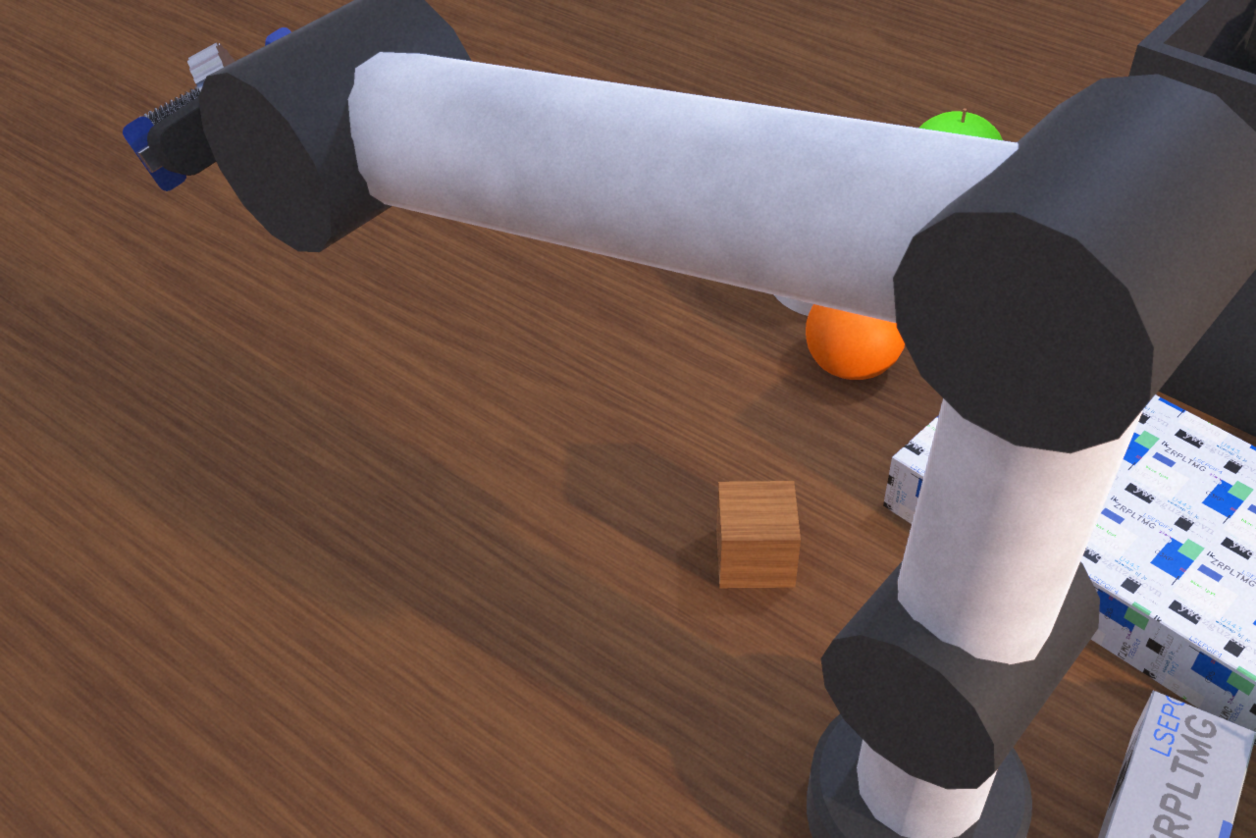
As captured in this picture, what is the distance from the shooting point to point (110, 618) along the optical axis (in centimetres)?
72.5

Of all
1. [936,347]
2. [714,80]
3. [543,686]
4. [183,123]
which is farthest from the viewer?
[714,80]

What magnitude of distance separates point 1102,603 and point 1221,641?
0.194ft

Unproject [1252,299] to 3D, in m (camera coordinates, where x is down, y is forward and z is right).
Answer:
(-0.069, 0.749, 0.362)

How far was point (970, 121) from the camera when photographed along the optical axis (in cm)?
93.1

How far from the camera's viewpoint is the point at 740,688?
68.5cm

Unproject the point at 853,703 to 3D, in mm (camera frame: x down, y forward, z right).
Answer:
(115, 524, 91)

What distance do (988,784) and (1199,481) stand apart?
25.4cm

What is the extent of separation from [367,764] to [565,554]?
0.17m

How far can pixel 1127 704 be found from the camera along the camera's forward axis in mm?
673

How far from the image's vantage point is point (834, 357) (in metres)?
0.81

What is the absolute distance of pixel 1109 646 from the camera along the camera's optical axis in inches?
27.25

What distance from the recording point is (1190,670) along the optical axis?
658mm

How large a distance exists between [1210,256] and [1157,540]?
382mm

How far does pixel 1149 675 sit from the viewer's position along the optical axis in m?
0.68

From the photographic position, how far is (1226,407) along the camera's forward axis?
80.3cm

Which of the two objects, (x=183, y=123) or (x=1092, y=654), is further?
(x=1092, y=654)

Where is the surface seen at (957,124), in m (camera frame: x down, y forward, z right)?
(-0.212, 0.929, 0.237)

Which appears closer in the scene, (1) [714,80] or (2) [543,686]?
(2) [543,686]

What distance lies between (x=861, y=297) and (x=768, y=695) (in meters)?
0.34

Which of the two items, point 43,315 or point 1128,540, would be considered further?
point 43,315

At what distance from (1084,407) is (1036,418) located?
1.7 centimetres

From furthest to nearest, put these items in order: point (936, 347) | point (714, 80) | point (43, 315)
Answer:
point (714, 80), point (43, 315), point (936, 347)
